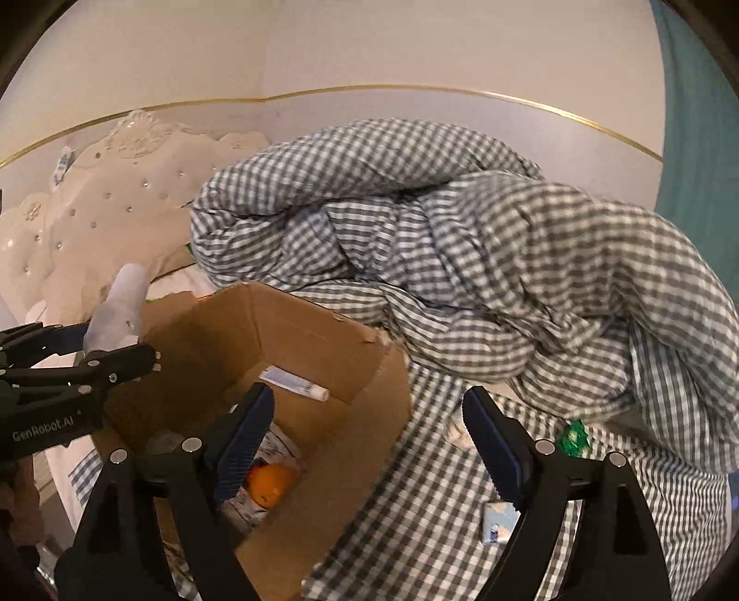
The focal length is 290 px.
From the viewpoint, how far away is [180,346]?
30.5cm

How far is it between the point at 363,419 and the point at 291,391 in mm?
200

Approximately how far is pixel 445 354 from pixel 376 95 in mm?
1220

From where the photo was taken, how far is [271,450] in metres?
0.273

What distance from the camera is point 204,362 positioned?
1.126 feet

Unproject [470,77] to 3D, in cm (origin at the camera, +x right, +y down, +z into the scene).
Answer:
(41.2, -95.1, 82.6)

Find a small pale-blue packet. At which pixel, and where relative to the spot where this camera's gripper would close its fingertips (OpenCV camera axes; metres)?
[499, 525], offset (0.141, 0.200, 0.094)

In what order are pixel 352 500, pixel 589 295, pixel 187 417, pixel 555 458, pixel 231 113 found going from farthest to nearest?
1. pixel 231 113
2. pixel 187 417
3. pixel 589 295
4. pixel 352 500
5. pixel 555 458

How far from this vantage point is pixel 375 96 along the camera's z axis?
104.7 cm

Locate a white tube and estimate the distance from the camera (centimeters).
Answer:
(296, 383), 40.2 centimeters

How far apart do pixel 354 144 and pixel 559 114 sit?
995mm

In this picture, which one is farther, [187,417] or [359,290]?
[359,290]

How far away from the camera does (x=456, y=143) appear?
39.9 cm

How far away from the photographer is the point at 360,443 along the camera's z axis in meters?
0.225

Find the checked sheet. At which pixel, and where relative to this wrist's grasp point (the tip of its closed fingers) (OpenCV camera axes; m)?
(416, 509), offset (0.052, 0.191, 0.137)

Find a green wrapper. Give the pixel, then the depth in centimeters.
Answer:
(573,437), 29.5 centimeters

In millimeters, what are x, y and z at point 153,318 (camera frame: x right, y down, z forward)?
(-261, 10, 272)

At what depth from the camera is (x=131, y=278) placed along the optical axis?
16.3 centimetres

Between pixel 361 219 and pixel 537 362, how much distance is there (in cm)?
36.6

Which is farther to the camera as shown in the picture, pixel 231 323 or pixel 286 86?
pixel 286 86

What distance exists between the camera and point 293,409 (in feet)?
1.211
